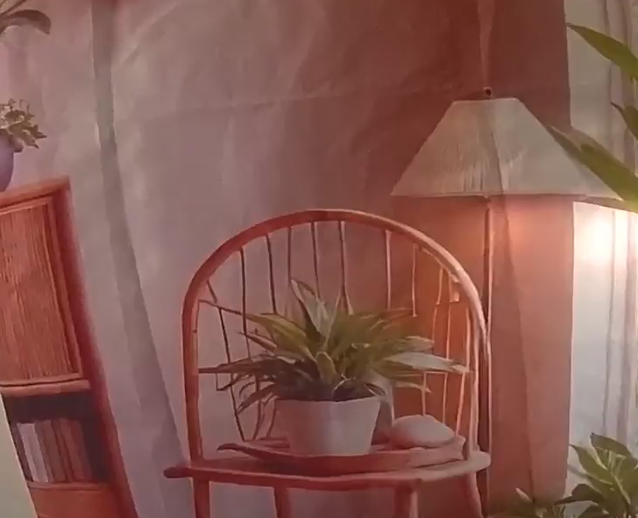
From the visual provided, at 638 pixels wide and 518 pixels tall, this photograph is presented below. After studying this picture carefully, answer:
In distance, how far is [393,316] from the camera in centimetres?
83.7

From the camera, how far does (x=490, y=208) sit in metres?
0.794

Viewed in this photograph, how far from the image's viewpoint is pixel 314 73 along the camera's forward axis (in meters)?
0.797

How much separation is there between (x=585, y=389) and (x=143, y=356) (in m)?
0.610

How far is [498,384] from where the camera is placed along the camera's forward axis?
837 millimetres

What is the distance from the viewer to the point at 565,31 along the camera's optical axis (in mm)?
743

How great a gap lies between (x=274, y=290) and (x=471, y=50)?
390 mm

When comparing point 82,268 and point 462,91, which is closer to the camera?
point 462,91

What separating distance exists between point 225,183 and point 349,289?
20.9 cm

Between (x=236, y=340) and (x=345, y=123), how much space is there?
0.317 meters

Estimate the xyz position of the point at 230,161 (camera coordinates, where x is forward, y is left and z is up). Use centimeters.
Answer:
(83.1, 11.4, 12.6)

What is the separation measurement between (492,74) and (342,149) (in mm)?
205

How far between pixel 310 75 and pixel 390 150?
137 mm

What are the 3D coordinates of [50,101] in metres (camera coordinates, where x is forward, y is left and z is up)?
(0.850, 0.375, 0.233)

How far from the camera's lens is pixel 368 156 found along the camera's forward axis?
80.5cm

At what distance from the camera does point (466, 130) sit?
0.781 meters

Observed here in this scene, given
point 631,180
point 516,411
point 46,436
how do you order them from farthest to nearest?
point 46,436, point 516,411, point 631,180

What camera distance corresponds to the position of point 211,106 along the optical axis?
0.823 metres

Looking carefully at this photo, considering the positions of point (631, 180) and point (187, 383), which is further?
point (187, 383)

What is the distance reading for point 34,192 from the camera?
87.2 centimetres

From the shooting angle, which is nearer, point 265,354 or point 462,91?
point 462,91

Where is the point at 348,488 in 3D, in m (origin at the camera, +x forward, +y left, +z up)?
(0.887, -0.038, -0.322)

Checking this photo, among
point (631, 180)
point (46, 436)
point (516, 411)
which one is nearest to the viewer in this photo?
point (631, 180)
